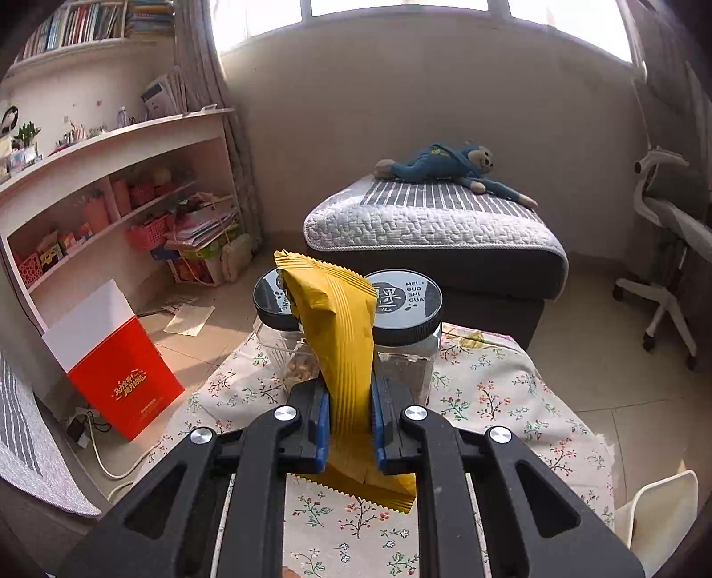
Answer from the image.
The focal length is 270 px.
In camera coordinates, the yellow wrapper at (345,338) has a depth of 9.7 centimetres.
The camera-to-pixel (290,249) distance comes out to 132.2 centimetres.
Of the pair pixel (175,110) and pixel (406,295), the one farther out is pixel (175,110).
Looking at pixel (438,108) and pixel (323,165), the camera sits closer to pixel (438,108).
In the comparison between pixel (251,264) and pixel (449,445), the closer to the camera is pixel (449,445).
